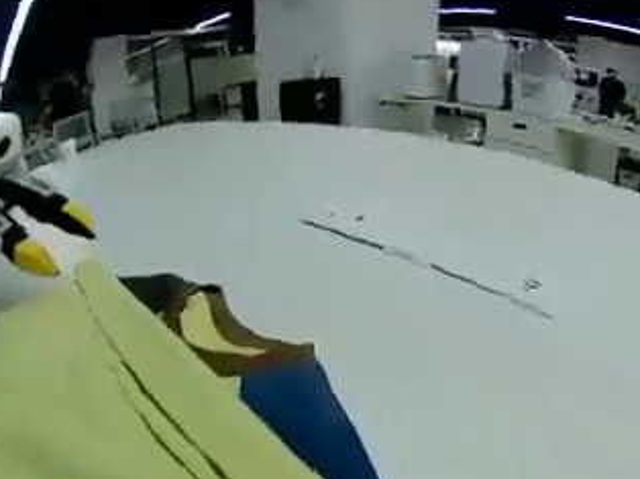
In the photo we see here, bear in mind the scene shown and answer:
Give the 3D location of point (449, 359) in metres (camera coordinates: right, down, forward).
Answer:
(0.078, 0.071, 0.243)

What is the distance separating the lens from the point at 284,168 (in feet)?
2.424

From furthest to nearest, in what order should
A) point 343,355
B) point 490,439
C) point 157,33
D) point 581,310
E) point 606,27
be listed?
point 157,33 > point 606,27 > point 581,310 > point 343,355 > point 490,439

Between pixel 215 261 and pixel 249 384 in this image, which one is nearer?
pixel 249 384

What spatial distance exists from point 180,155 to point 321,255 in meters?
0.731

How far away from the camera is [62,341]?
272 millimetres

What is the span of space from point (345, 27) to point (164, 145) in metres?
1.850

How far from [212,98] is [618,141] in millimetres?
5221

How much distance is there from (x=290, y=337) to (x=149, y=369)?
0.305 ft

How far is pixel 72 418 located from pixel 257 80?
337.6cm

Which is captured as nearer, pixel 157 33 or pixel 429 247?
pixel 429 247

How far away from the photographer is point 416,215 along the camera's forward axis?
19.21 inches

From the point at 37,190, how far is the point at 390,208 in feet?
1.283

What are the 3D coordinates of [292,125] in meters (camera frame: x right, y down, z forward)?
(-0.090, -0.360, 1.309)

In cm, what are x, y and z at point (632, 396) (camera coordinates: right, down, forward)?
(19.2, 8.5, 19.9)

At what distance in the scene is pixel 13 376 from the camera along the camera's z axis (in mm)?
242

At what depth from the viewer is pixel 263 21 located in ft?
10.004

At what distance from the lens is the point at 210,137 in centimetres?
122.3

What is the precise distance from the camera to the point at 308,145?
3.086 feet

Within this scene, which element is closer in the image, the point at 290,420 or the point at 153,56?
the point at 290,420

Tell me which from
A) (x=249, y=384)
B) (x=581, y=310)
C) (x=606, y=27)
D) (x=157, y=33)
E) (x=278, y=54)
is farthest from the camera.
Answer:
(x=157, y=33)

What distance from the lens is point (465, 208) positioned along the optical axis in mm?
513

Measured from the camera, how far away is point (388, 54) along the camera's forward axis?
2842mm
